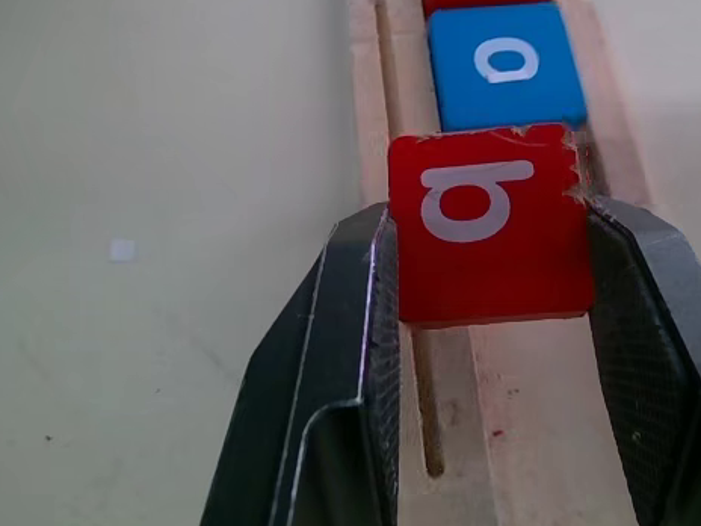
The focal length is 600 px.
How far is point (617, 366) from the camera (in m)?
0.08
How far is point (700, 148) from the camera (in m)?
0.13
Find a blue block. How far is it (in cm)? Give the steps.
Position in the image: (503, 65)
Endpoints: (434, 73), (573, 63)
Size in the image = √((573 − 434)² + (73 − 63)²) = 139 px
True size ≈ 3.2 cm
Depth = focal length × true size / size in the image = 600 × 3.2 / 139 = 13.8 cm
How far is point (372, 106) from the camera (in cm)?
13.6
